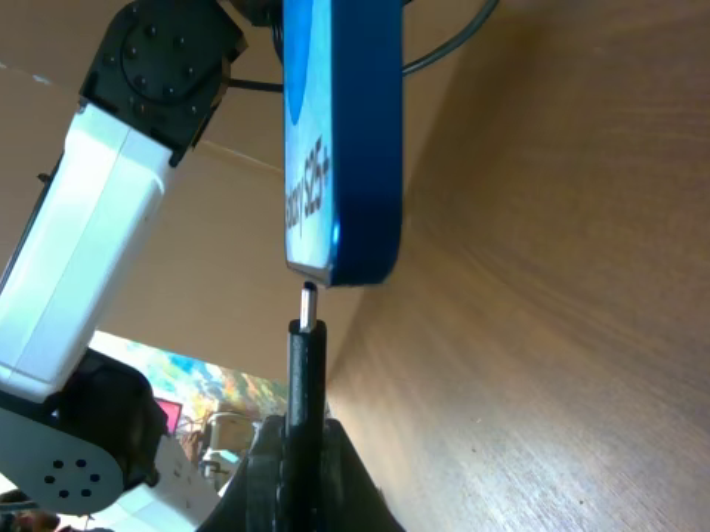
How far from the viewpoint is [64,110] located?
73.6cm

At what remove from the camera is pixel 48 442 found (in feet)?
0.91

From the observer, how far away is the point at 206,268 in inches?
34.05

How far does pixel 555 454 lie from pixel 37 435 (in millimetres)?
373

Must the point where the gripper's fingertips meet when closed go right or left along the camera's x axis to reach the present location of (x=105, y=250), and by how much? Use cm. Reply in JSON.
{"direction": "left", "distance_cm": 13.2}

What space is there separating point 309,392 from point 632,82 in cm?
47.7

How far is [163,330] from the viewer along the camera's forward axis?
87.8 centimetres

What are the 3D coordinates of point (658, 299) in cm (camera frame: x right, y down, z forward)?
(21.2, 2.3, 35.4)

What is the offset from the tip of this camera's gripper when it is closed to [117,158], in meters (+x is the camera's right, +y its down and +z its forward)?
(-0.118, -0.092, 0.151)

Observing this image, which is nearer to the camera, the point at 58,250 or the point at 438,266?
the point at 58,250

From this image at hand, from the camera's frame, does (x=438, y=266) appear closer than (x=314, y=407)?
No

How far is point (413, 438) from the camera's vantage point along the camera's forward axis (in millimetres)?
599

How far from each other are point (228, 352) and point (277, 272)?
0.19 m

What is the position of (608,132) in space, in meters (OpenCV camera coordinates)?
(0.228, -0.121, 0.453)

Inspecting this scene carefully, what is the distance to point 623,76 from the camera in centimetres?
45.8

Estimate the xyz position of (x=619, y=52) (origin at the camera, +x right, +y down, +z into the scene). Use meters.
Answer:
(0.247, -0.202, 0.472)

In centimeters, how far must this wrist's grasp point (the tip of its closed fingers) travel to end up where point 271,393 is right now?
272.4

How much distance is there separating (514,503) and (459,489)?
8.0 centimetres

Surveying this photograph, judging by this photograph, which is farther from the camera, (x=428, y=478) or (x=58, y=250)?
(x=428, y=478)

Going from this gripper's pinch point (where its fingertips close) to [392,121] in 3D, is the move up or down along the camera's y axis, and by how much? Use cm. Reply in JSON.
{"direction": "up", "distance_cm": 5.0}

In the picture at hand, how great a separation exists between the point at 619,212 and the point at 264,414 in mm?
2552

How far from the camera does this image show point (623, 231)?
15.82 inches

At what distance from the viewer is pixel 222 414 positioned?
248.4 centimetres

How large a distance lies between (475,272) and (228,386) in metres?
2.33

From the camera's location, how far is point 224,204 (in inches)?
33.26

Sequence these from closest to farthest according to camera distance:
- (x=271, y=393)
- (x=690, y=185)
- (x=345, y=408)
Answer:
1. (x=690, y=185)
2. (x=345, y=408)
3. (x=271, y=393)

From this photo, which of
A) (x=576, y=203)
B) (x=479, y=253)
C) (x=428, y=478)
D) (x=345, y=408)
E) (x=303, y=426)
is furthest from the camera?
(x=345, y=408)
